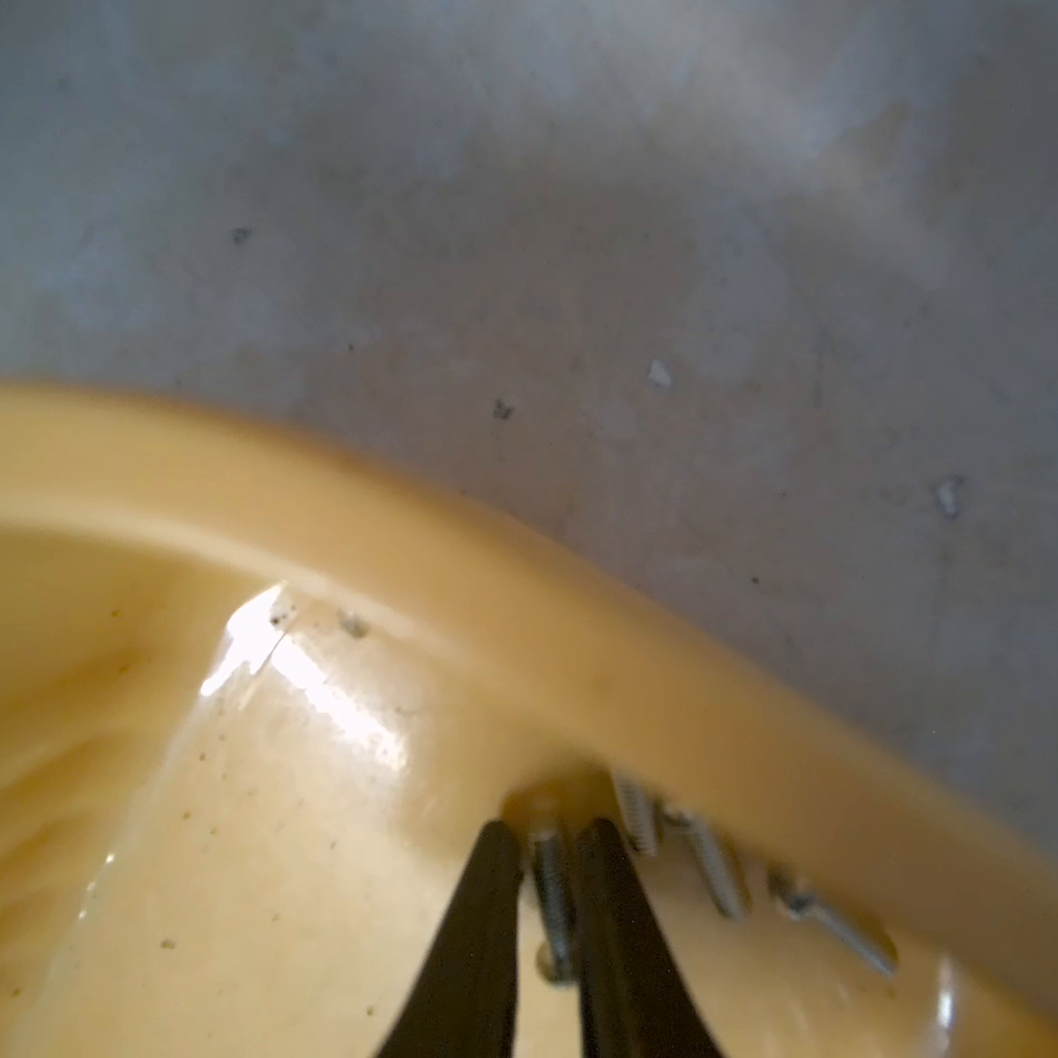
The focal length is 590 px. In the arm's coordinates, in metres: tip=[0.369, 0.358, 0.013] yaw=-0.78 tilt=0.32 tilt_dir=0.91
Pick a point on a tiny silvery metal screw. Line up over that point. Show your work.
Tiny silvery metal screw: pixel (796, 897)
Where the gripper would land: (543, 866)
Offset right in the picture ≈ 0.037 m
Offset up in the picture ≈ 0.001 m
Picture right, in the arm's axes = (cos(yaw), sin(yaw)) = (cos(-0.78), sin(-0.78)) = (0.711, -0.703)
Picture up, in the arm's axes = (-sin(yaw), cos(yaw)) = (0.703, 0.711)
Move = offset right · picture right + offset up · picture up = 0.037 · (0.711, -0.703) + 0.001 · (0.703, 0.711) = (0.027, -0.025) m
New position = tip + move = (0.369, 0.358) + (0.027, -0.025) = (0.396, 0.333) m
Length of the move = √(0.027² + (-0.025)²) = 0.037 m
Already lined up (within 0.02 m)? 0.037 ≥ 0.02, so no
